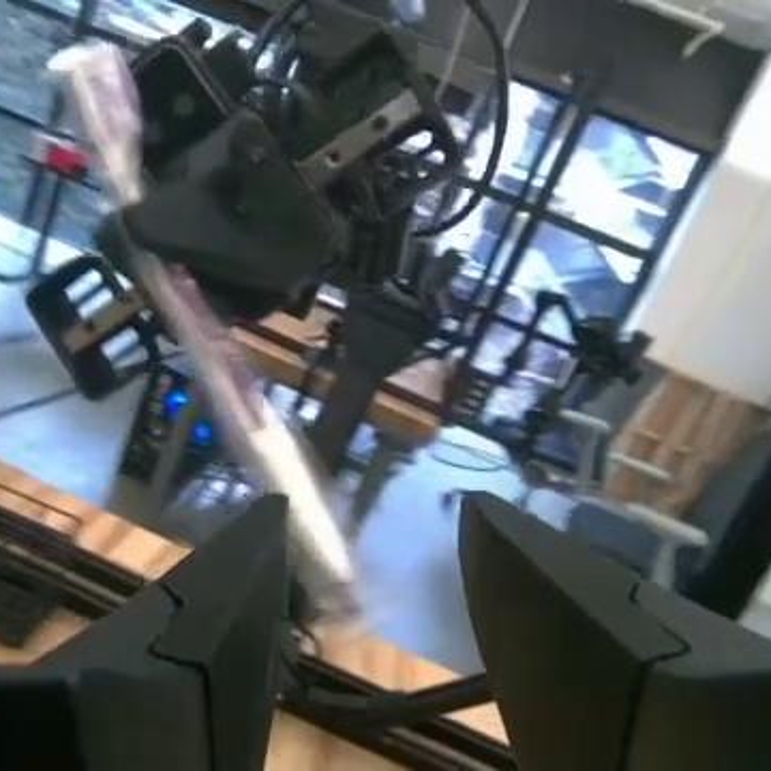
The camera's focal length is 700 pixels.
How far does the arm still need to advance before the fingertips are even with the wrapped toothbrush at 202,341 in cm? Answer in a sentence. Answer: Depth-wise, along the approach, the wrapped toothbrush at 202,341 lies in front of the fingers by 10.7 cm.
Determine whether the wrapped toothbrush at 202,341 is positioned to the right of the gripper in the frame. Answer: no
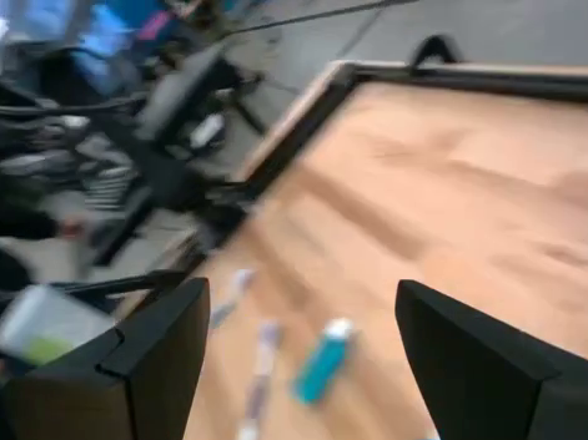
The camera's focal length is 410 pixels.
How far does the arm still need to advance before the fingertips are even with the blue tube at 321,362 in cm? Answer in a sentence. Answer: Depth-wise, along the approach, the blue tube at 321,362 lies in front of the fingers by 24.6 cm.
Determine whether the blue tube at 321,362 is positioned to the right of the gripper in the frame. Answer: yes
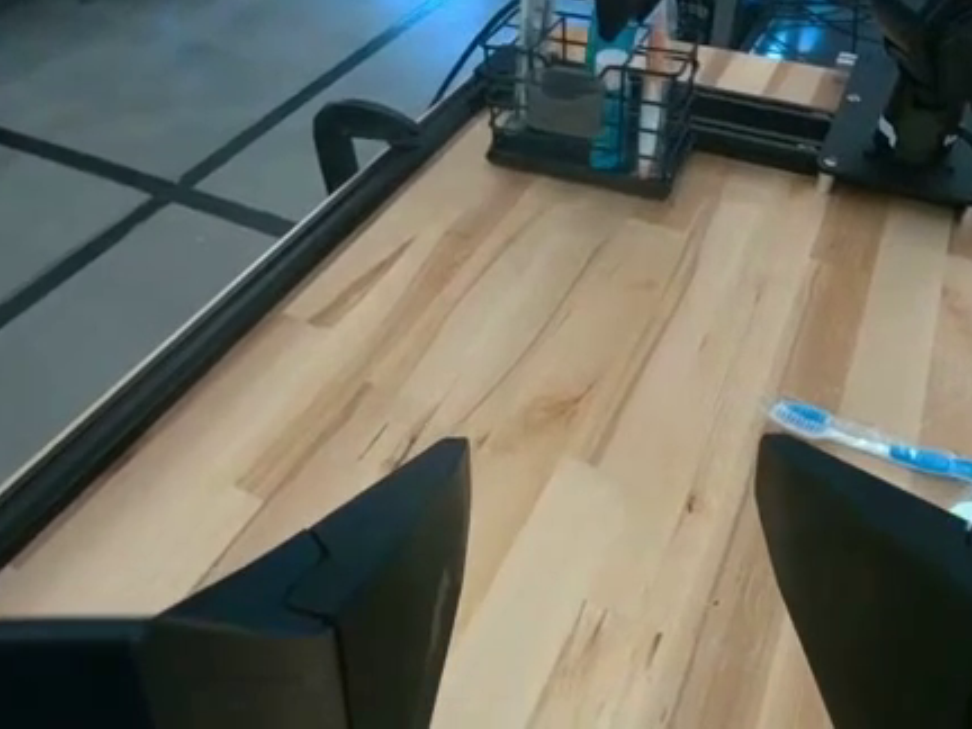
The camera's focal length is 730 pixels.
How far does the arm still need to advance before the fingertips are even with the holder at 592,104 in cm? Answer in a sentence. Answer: Depth-wise, along the approach, the holder at 592,104 lies in front of the fingers by 42.5 cm.
